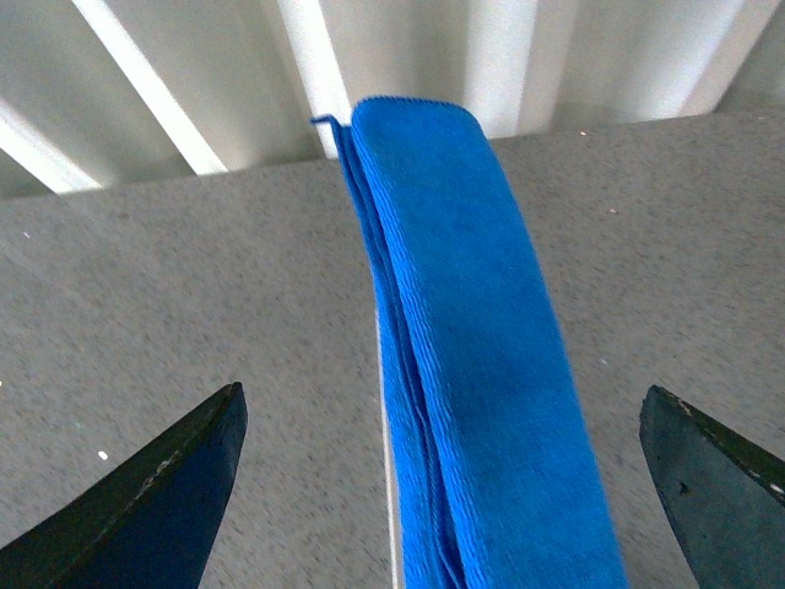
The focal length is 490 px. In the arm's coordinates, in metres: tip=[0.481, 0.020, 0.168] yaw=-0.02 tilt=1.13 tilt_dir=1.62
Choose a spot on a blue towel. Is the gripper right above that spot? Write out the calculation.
Blue towel: at (503, 497)
Going straight down, the gripper lands at: (450, 507)
Gap right in the image: about 0.020 m
Gap up in the image: about 0.004 m
Image right, in the arm's axes = (cos(yaw), sin(yaw)) = (cos(-0.02), sin(-0.02)) = (1.000, -0.020)
Image up, in the arm's axes = (-sin(yaw), cos(yaw)) = (0.020, 1.000)
Move = gap right * image right + gap up * image up = 0.020 * (1.000, -0.020) + 0.004 * (0.020, 1.000) = (0.020, 0.004) m
New position = tip + move = (0.481, 0.020) + (0.020, 0.004) = (0.501, 0.024) m
Distance to move = sqrt(0.020^2 + 0.004^2) = 0.02040 m
Lined up (within 0.02 m)? 0.02040 >= 0.02, so no
